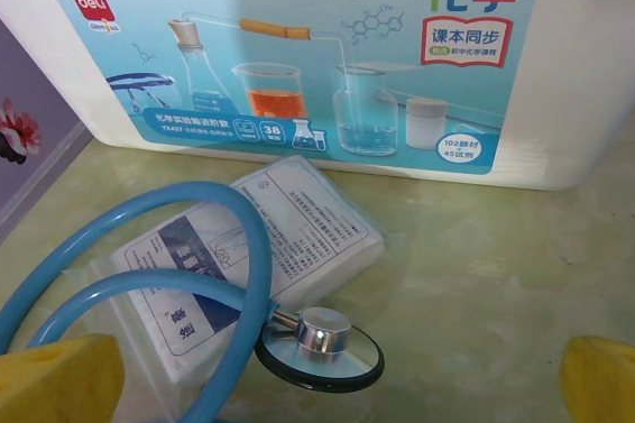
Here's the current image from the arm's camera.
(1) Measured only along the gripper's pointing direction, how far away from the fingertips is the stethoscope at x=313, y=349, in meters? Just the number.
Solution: 0.035
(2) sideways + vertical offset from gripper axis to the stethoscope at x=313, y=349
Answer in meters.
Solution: 0.009 to the left, then 0.046 down
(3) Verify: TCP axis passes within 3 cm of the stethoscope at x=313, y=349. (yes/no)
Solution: No.
